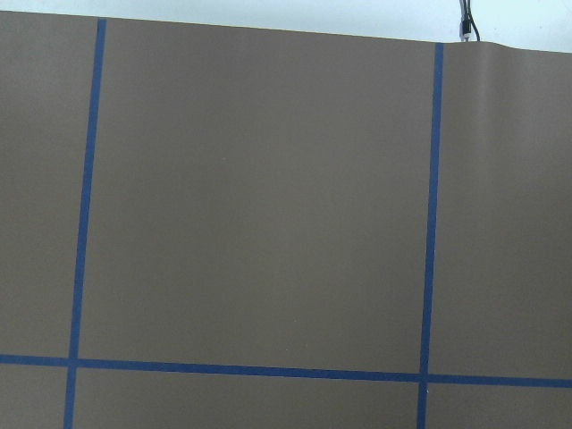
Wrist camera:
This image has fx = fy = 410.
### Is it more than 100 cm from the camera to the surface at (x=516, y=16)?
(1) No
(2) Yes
1

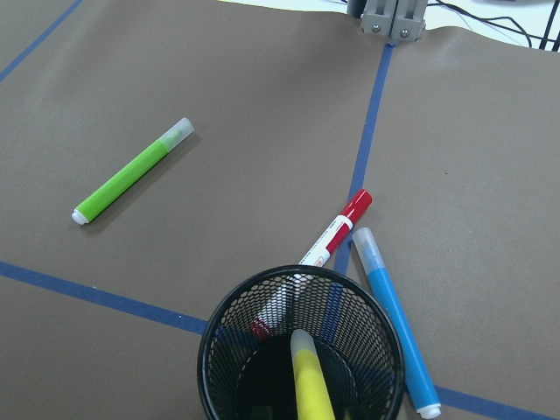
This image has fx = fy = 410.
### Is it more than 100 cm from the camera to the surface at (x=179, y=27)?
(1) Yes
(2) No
2

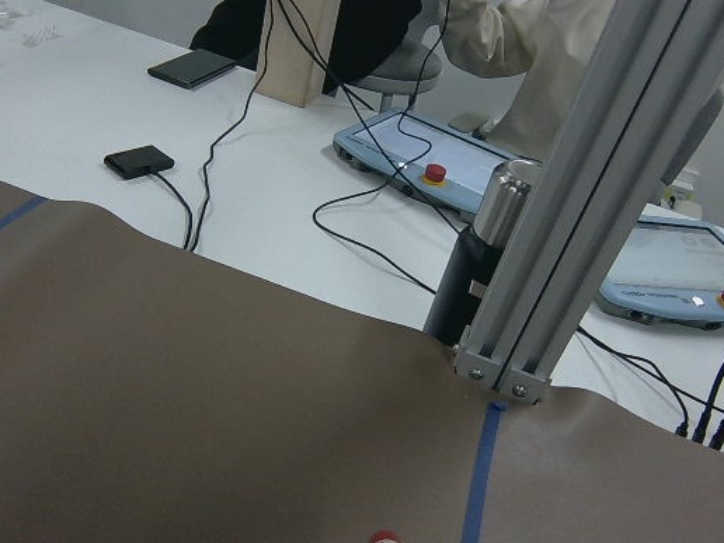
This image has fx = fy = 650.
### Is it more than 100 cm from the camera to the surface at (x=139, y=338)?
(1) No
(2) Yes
1

